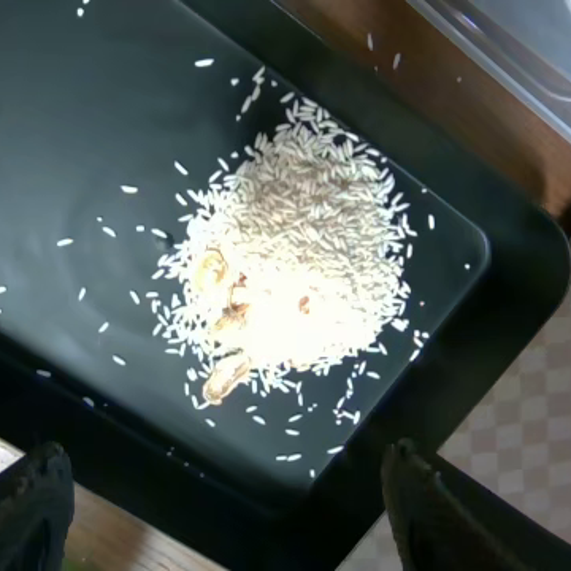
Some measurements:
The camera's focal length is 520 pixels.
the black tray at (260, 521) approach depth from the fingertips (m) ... 0.101
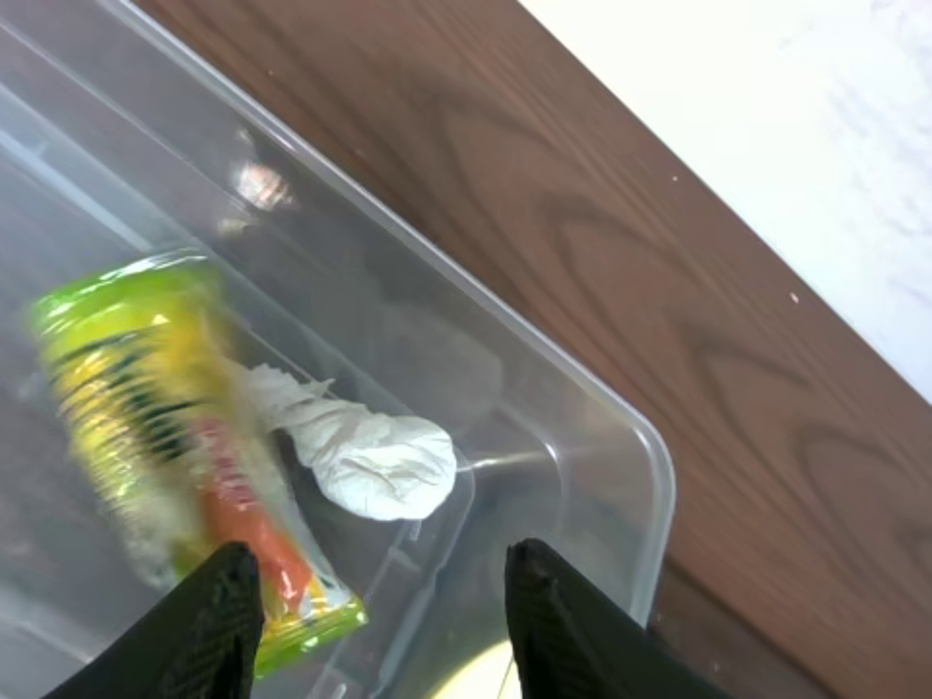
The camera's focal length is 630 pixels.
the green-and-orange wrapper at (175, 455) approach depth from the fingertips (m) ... 0.085
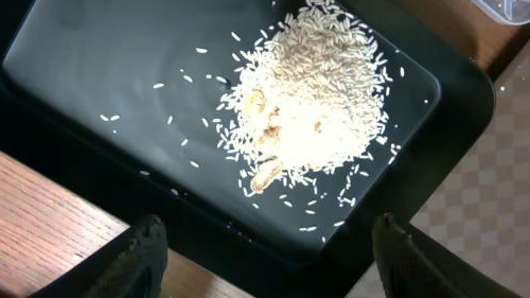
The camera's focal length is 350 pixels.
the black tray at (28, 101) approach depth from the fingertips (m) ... 0.129
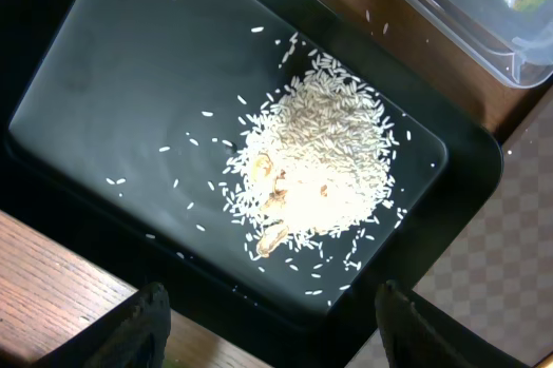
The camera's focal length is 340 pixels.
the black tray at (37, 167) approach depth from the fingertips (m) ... 0.130
